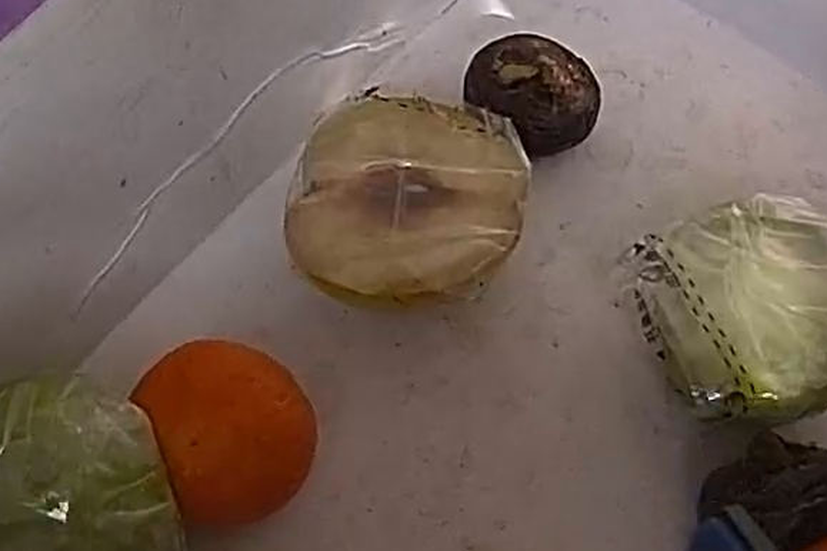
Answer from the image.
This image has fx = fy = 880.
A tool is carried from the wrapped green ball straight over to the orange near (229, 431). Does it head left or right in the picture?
right
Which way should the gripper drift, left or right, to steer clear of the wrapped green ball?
right
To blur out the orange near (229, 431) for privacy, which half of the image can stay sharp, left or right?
right
